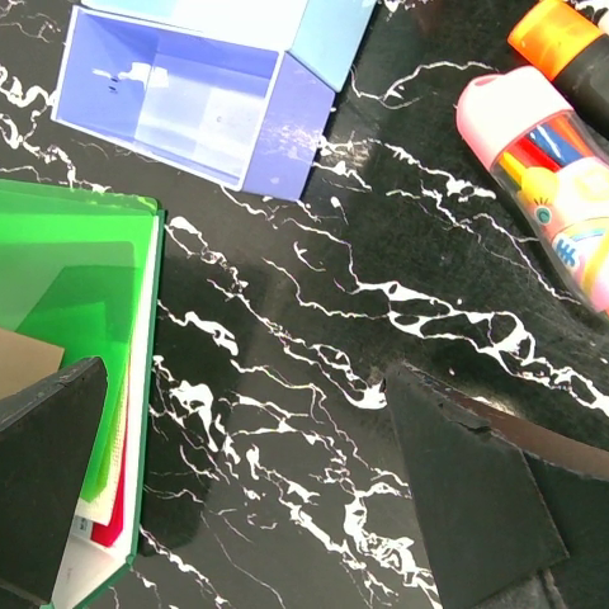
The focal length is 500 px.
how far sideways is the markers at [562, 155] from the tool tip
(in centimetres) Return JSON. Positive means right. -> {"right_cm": 13.7}
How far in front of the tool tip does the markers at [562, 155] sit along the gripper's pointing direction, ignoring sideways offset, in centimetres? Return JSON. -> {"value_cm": 10.9}
